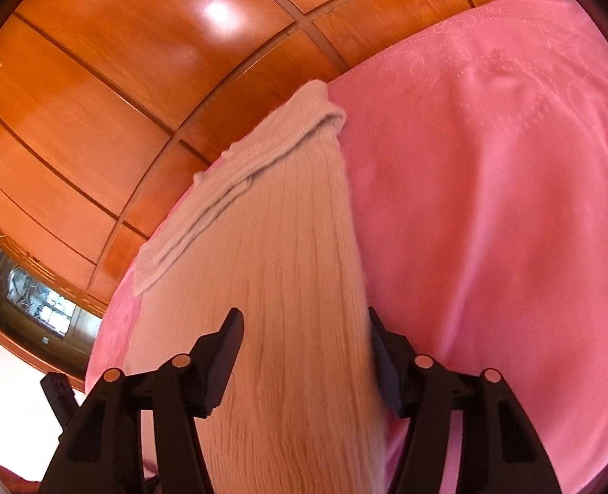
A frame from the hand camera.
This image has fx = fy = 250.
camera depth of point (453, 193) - 13.0 cm
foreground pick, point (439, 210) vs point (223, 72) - Point (439, 210)
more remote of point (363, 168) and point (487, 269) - Point (363, 168)
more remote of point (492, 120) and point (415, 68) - Point (415, 68)
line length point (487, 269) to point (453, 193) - 5.6 cm
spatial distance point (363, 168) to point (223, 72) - 43.1 cm
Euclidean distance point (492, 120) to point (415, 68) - 17.0 cm
